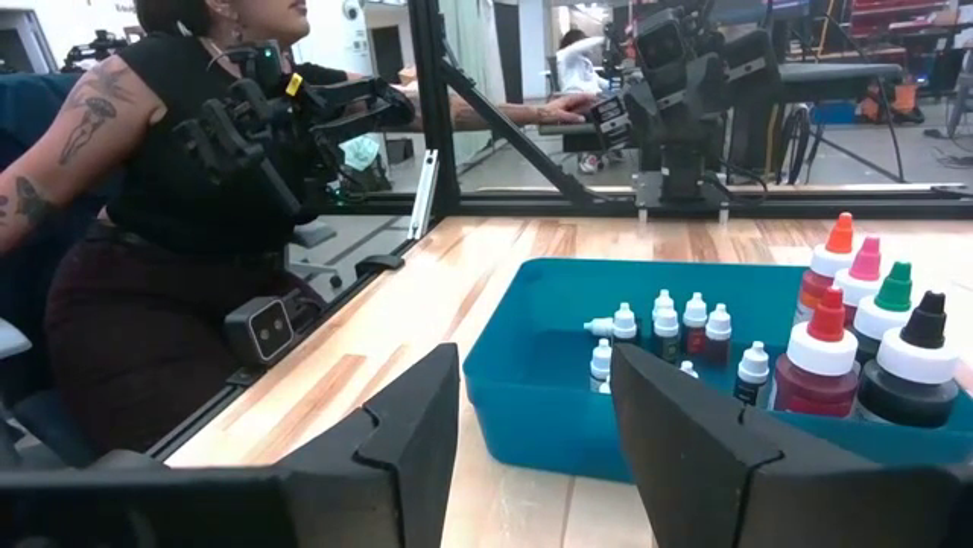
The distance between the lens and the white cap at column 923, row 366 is 221 millimetres.
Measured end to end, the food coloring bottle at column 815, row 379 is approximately 56 millimetres.
